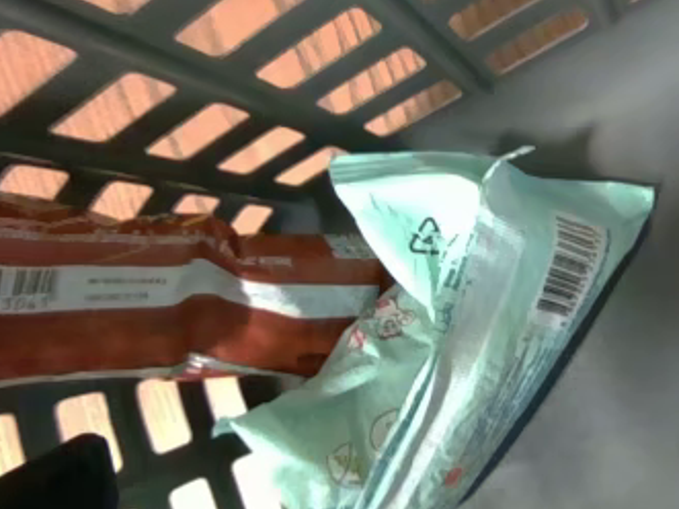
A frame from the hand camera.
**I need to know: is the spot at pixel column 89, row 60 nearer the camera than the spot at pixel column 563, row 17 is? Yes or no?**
Yes

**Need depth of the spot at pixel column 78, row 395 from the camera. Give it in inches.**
6.8

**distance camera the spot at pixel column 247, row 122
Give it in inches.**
6.1

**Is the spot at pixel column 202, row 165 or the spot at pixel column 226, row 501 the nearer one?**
spot at pixel column 202, row 165

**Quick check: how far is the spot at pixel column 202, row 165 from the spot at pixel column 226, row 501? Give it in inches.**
3.7

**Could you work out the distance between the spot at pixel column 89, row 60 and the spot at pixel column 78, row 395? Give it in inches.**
3.5

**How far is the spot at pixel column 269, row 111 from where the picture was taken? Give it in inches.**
6.1

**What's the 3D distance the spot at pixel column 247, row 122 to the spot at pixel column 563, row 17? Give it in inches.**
3.1

